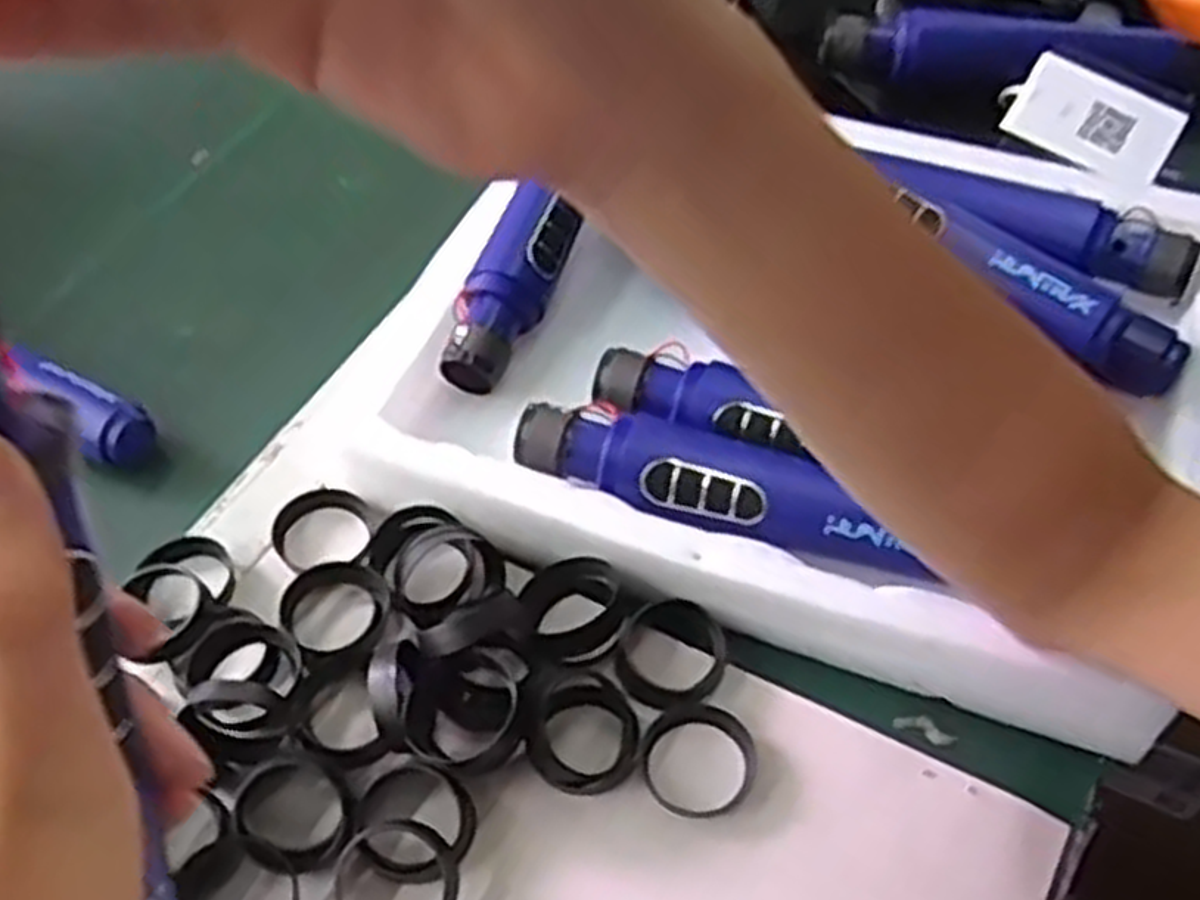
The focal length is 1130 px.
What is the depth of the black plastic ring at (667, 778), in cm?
43.3
